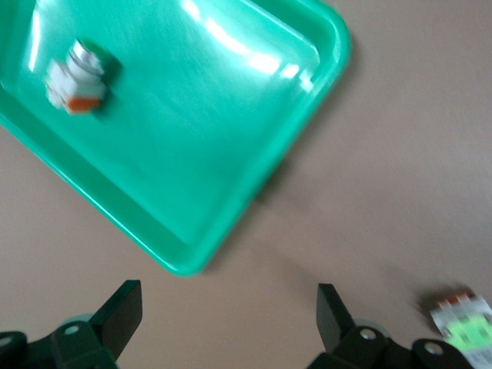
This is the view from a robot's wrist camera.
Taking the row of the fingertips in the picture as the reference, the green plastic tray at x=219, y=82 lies above it.
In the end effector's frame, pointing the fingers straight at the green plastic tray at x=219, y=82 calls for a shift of 0.6 inches left and 5.6 inches up.
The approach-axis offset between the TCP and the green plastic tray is 3.9 inches.
